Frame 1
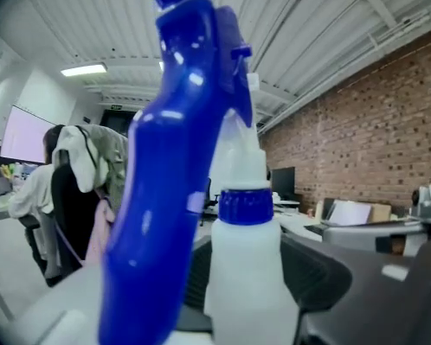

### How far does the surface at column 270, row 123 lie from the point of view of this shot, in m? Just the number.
2.35

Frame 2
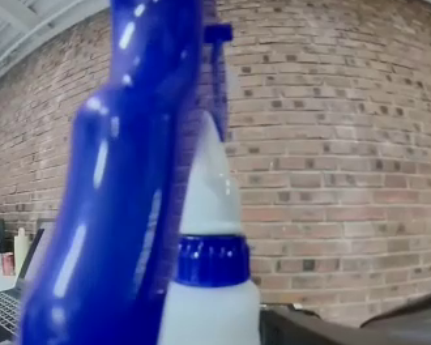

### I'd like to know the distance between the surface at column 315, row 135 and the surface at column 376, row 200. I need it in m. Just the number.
0.32

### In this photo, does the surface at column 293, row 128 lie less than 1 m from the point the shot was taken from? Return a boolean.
True

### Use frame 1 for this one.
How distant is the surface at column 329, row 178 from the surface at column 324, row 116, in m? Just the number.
0.82

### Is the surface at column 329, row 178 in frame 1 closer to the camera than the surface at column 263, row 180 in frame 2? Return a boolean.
False

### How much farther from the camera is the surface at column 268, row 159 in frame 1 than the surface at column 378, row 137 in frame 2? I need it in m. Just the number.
1.90

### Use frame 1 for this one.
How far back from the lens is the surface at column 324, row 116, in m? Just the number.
1.22

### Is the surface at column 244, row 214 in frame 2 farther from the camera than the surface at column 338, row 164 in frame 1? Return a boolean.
False

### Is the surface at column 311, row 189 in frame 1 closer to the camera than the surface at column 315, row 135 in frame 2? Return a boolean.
False

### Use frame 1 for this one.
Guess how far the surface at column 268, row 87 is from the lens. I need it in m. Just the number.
1.77

